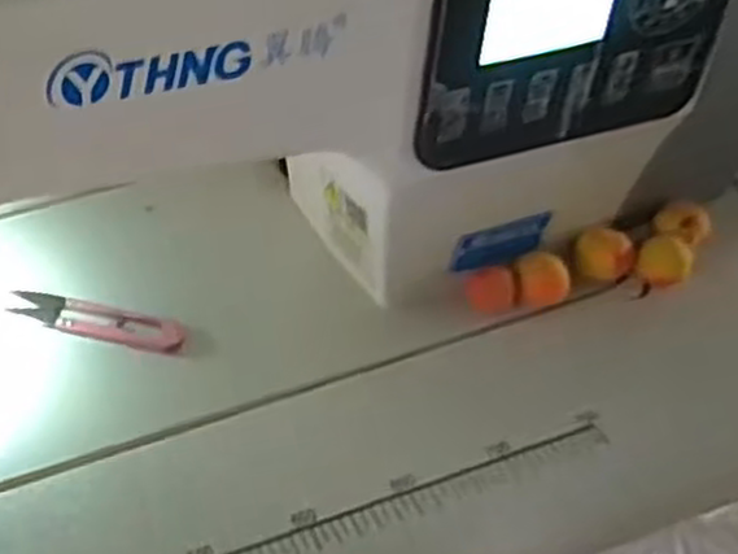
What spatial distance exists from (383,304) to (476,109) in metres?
0.137

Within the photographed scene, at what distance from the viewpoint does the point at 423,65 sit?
0.412 metres

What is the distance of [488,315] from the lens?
539mm

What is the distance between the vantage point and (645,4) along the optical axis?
449mm

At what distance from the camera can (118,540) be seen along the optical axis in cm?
41.7

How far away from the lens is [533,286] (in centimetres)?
54.0

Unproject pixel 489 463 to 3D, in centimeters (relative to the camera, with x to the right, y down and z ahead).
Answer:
(4.9, 8.6, 48.0)

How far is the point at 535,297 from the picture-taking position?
539 mm

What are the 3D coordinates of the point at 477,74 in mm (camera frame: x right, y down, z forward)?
(42, -87, 428)

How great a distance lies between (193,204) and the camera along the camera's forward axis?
56.8 centimetres

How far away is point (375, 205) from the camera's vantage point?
48.1cm

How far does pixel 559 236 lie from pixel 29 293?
0.294 m

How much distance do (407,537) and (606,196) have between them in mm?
221

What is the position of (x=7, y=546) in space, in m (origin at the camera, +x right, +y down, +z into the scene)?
(-0.160, 0.122, 0.403)

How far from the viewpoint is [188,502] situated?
0.439m
